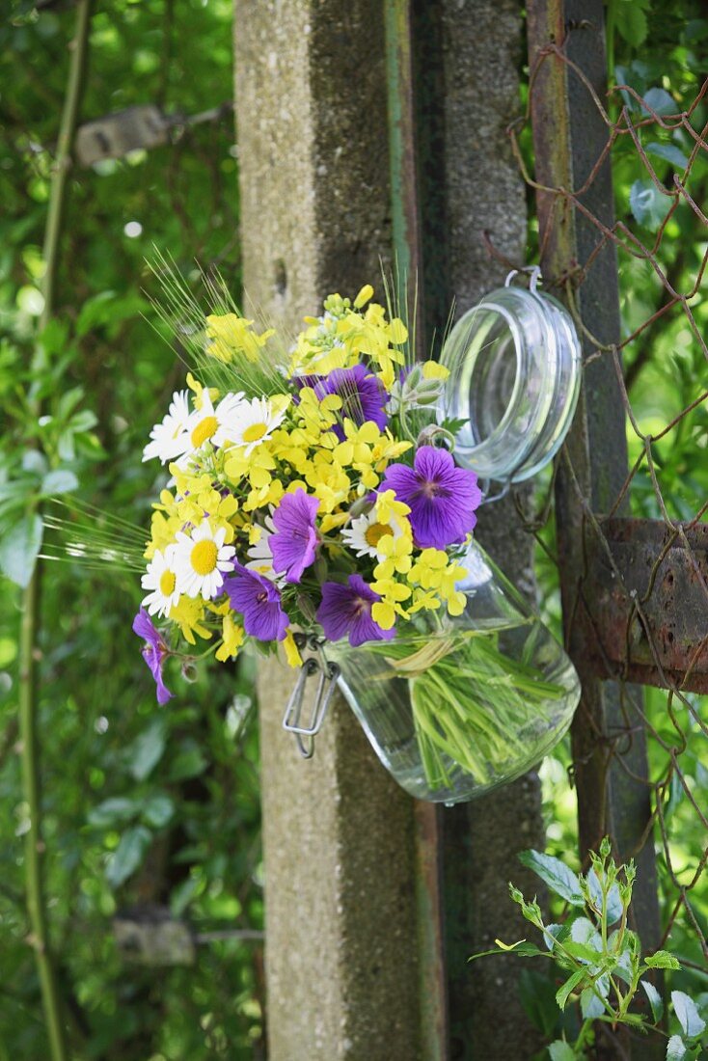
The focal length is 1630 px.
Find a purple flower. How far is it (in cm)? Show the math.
Pixel: (435, 497)
Endpoints: (415, 454), (461, 540)
Size in the image = sqrt((461 - 415)**2 + (540 - 454)**2) = 98 px
Real size ~ 4.6 cm
Depth = focal length * real size / size in the image = 1630 * 4.6 / 98 = 76.5 cm
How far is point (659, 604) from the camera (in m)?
0.860
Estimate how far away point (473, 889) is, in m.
1.017
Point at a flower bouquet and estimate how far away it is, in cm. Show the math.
Pixel: (346, 541)
Endpoints: (168, 286), (507, 778)
Size in the image = sqrt((507 - 168)**2 + (778 - 286)**2) = 597 px
Real size ~ 29.4 cm
Depth = focal length * real size / size in the image = 1630 * 29.4 / 597 = 80.3 cm
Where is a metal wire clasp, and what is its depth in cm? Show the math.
Pixel: (318, 697)
Endpoints: (303, 757), (317, 638)
Size in the image = sqrt((317 - 303)**2 + (757 - 638)**2) = 120 px
Real size ~ 6.5 cm
Depth = focal length * real size / size in the image = 1630 * 6.5 / 120 = 88.3 cm
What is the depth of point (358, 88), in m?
0.995
